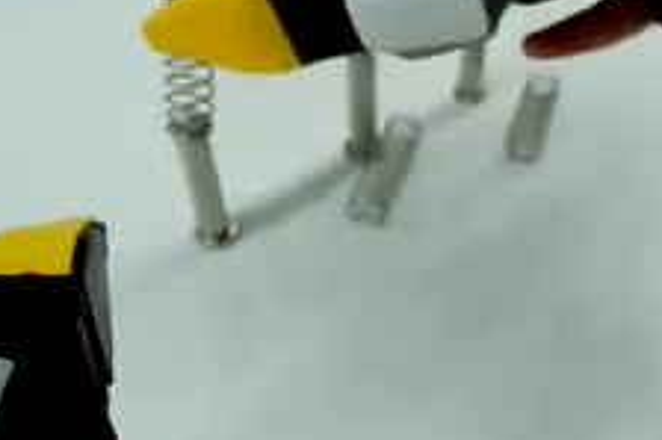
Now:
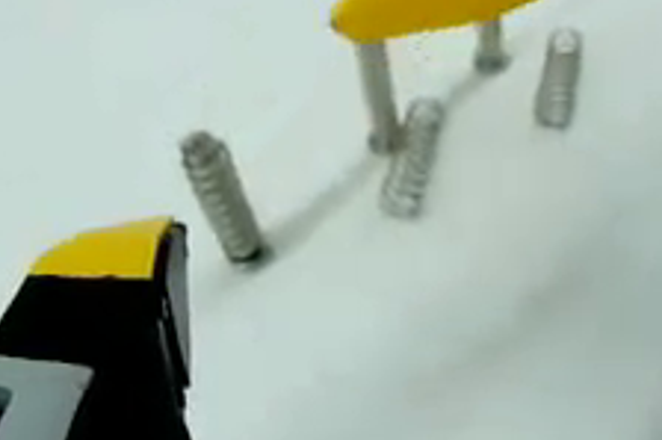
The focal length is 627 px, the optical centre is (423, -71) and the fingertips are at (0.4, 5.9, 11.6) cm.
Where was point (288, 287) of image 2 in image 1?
[252, 273]
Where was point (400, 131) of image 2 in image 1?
[376, 142]
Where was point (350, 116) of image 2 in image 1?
[332, 120]
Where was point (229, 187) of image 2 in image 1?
[205, 168]
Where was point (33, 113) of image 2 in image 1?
[22, 79]
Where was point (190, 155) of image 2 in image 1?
[181, 128]
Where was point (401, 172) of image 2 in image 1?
[372, 181]
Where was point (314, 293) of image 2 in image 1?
[279, 282]
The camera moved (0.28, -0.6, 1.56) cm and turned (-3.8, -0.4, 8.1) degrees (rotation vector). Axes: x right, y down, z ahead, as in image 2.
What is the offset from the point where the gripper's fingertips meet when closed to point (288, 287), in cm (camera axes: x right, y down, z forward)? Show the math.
Same point in image 1: (252, 273)
Lens distortion: large, but it mostly cancels out here
Corrected for the turn = (252, 273) rotated by (3.8, 0.4, -8.1) degrees = (308, 240)
Shift in y = 240 - 287 = -47 px
Pixels from centre = 240 - (-71) = 311 px
Depth = (focal length × move down - pixels from centre × move ahead) / shift = (627 × (-0.6) - 311 × 1.56) / (-47) = (-376.2 - 485.16) / (-47) = -861.36 / (-47) = 18.3 cm
Right of the camera ≈ -4.6 cm
Down from the camera ≈ 12.1 cm
Offset = (right, down, depth) - fingertips = (-4.6, 12.1, 18.3) - (0.4, 5.9, 11.6) = (-5.0, 6.2, 6.7) cm
Between the fingers? no
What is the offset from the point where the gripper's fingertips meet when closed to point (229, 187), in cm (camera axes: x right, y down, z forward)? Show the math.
Same point in image 1: (205, 168)
Lens distortion: large, but it mostly cancels out here
Corrected for the turn = (205, 168) rotated by (3.8, 0.4, -8.1) degrees = (247, 148)
Shift in y = 148 - 187 = -39 px
Pixels from centre = 148 - (-71) = 219 px
Depth = (focal length × move down - pixels from centre × move ahead) / shift = (627 × (-0.6) - 219 × 1.56) / (-39) = (-376.2 - 341.64) / (-39) = -717.84 / (-39) = 18.4 cm
Right of the camera ≈ -6.3 cm
Down from the camera ≈ 8.4 cm
Offset = (right, down, depth) - fingertips = (-6.3, 8.4, 18.4) - (0.4, 5.9, 11.6) = (-6.7, 2.5, 6.8) cm
Between the fingers? no
